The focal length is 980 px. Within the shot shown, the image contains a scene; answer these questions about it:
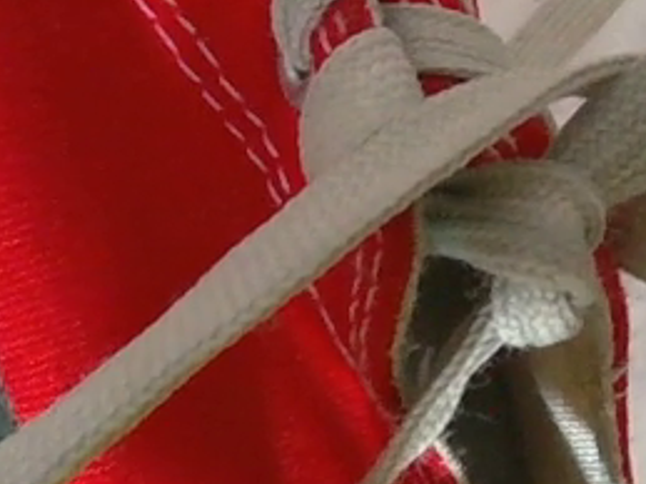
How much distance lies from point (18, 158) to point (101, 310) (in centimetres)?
1.6

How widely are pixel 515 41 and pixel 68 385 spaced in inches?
4.80

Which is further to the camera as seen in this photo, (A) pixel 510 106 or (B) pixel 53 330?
(B) pixel 53 330

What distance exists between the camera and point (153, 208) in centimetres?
9.7

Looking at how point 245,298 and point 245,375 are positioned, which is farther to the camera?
point 245,375

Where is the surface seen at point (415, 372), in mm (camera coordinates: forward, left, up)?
(83, -8, -11)

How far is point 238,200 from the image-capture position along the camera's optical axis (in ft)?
0.330

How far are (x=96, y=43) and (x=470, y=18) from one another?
3.6 centimetres

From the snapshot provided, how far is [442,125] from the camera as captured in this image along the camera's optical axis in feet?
0.233

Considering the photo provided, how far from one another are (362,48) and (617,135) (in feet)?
0.071

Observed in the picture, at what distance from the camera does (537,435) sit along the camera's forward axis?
0.326 feet

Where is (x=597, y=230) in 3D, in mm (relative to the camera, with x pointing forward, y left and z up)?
(73, -21, 1)

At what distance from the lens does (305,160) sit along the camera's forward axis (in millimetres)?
82

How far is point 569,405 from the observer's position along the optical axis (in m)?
0.098

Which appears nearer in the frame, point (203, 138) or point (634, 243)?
point (634, 243)

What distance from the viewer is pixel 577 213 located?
2.83 inches

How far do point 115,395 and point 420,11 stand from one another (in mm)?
42

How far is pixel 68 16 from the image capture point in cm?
9.5

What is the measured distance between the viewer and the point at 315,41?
8.5 cm

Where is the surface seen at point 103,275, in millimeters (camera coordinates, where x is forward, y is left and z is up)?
(95, 21, -3)
